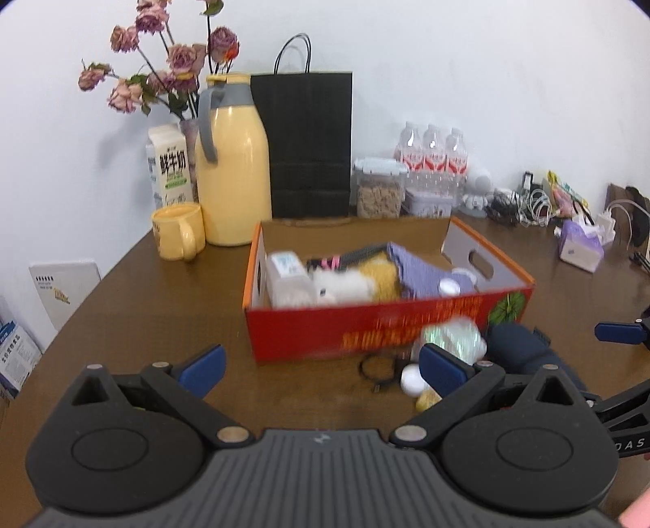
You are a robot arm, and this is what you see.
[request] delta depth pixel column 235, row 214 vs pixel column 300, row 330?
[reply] 24.0cm
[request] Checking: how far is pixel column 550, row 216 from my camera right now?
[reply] 70.0cm
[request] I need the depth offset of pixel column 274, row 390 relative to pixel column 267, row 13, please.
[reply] -25.7cm
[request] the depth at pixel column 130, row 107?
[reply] 42.4cm
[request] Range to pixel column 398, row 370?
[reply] 27.7cm
